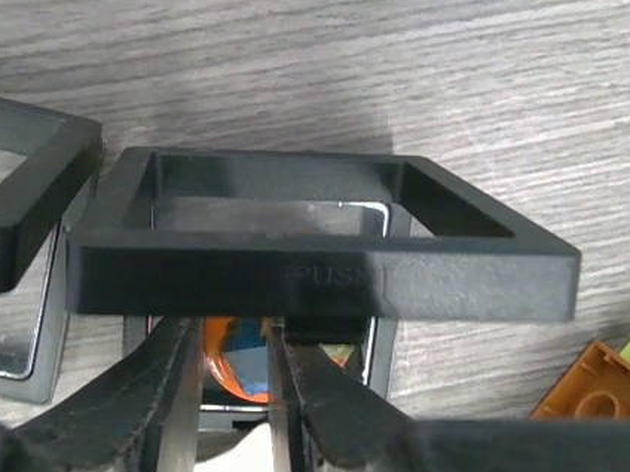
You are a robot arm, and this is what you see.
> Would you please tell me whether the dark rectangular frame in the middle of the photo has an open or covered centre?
Open centre
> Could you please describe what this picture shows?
A gripper is over dark, open-centred rectangular frames or boxes on a grey wood-grain surface, with a round orange and blue item partly visible between its fingers and an orange block-like piece at the lower right.
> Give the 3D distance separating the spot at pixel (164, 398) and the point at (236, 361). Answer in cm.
In the real scene, the spot at pixel (164, 398) and the point at (236, 361) are separated by 6.5cm, point to point.
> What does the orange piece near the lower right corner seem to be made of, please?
It seems to be made of plastic.
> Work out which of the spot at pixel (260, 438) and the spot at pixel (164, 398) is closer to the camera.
Of the spot at pixel (164, 398) and the spot at pixel (260, 438), the one nearer the lens is the spot at pixel (164, 398).
